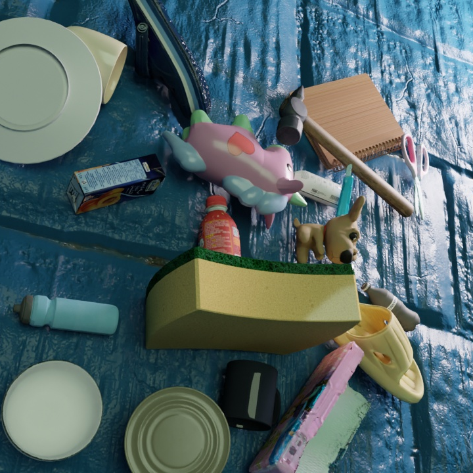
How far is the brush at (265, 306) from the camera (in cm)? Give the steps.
Edge pixels: (146, 297), (359, 305)
Physical size across the line of sight: about 28.1 cm
Size in the image = sqrt((359 - 146)^2 + (305 - 297)^2) = 213 px
Focal length: about 600 px
Distance from the camera = focal length * physical size / size in the image = 600 * 28.1 / 213 = 79.2 cm
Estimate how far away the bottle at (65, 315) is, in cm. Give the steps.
Edge pixels: (13, 308), (118, 320)
Physical size across the line of sight: about 13.7 cm
Size in the image = sqrt((118 - 13)^2 + (320 - 308)^2) = 106 px
Distance from the camera = focal length * physical size / size in the image = 600 * 13.7 / 106 = 77.5 cm
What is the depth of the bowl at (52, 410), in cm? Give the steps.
Edge pixels: (1, 410), (103, 410)
Physical size across the line of sight: about 11.9 cm
Size in the image = 103 - 1 = 102 px
Distance from the camera = focal length * physical size / size in the image = 600 * 11.9 / 102 = 70.0 cm
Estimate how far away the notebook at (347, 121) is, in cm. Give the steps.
Edge pixels: (307, 138), (391, 112)
Physical size across the line of sight: about 16.6 cm
Size in the image = sqrt((391 - 307)^2 + (138 - 112)^2) = 88 px
Distance from the camera = focal length * physical size / size in the image = 600 * 16.6 / 88 = 113.2 cm
